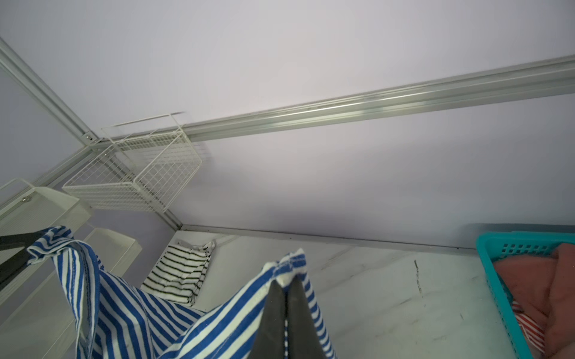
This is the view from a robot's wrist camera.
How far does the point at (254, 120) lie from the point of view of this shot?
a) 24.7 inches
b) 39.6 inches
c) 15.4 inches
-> c)
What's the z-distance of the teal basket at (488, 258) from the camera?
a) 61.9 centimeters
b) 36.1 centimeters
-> b)
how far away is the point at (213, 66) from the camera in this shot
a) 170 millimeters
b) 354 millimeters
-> b)
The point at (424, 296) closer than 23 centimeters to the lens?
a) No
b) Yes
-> a)
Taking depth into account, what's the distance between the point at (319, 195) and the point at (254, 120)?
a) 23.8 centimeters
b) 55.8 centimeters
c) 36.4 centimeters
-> a)
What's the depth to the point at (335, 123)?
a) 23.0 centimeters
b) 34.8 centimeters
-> b)
